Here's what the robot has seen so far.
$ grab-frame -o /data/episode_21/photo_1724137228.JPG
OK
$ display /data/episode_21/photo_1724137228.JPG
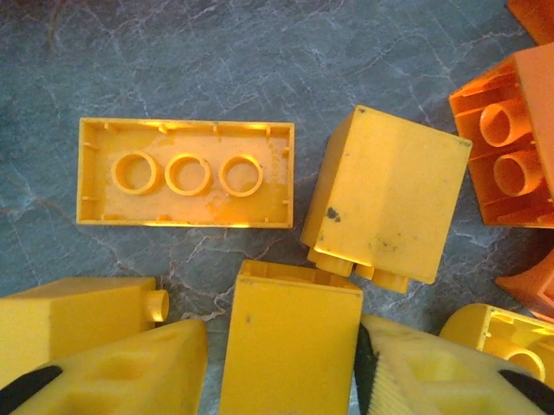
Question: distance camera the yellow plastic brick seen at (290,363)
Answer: approximately 8 cm

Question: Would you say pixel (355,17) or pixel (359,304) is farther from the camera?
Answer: pixel (355,17)

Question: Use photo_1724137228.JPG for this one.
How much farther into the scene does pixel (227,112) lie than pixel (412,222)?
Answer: approximately 3 cm

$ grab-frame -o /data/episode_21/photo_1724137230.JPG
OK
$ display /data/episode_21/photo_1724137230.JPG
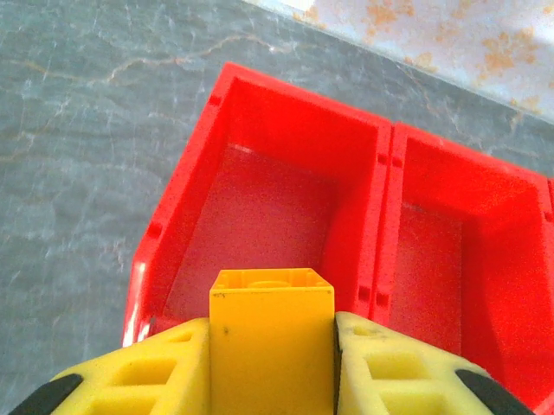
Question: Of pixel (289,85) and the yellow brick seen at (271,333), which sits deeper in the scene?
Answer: pixel (289,85)

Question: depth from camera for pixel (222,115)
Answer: approximately 22 cm

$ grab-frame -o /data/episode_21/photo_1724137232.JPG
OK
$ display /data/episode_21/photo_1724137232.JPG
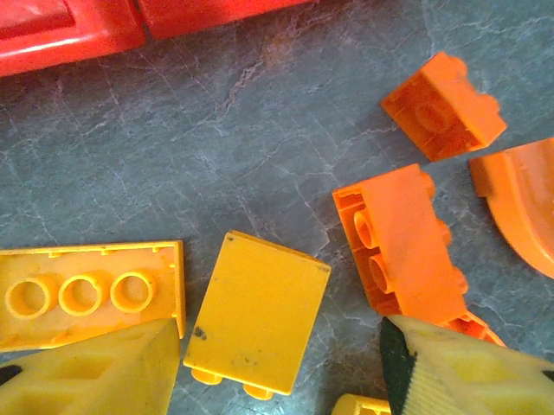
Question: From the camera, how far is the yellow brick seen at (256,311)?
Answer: approximately 9 cm

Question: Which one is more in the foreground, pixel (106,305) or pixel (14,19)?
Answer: pixel (14,19)

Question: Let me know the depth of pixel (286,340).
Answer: approximately 9 cm

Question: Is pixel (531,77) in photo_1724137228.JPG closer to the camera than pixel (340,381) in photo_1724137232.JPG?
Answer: yes

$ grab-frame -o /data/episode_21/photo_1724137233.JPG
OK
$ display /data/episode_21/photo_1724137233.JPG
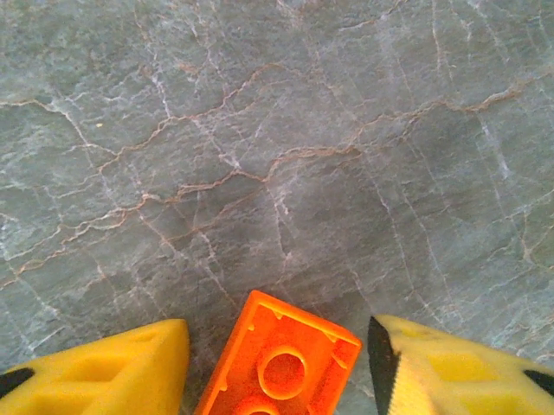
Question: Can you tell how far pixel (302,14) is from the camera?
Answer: approximately 10 cm

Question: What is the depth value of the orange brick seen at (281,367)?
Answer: approximately 9 cm

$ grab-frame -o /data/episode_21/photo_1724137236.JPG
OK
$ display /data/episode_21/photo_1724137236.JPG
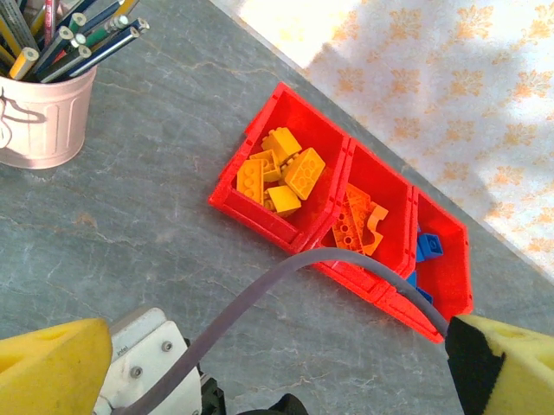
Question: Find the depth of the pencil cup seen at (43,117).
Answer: approximately 26 cm

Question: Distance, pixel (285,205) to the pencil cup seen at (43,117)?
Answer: approximately 25 cm

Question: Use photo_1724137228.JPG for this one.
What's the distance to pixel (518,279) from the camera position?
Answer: approximately 11 cm

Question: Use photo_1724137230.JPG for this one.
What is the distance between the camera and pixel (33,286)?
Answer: approximately 22 cm

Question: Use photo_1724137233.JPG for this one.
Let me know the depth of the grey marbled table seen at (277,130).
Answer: approximately 10 cm

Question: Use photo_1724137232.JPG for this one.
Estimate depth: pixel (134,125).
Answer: approximately 12 cm

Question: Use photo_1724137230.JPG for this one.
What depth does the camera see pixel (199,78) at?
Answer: approximately 31 cm

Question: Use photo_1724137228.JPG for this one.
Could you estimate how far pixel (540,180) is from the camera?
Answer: approximately 10 cm

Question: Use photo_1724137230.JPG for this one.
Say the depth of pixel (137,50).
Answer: approximately 31 cm

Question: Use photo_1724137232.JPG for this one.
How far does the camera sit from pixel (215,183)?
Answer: approximately 13 cm

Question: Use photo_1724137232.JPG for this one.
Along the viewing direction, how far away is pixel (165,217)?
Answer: approximately 12 cm

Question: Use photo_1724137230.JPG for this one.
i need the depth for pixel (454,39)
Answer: approximately 37 cm

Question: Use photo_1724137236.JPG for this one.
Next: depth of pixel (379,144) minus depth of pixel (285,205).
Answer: approximately 24 cm

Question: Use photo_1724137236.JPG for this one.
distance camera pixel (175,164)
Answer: approximately 39 cm

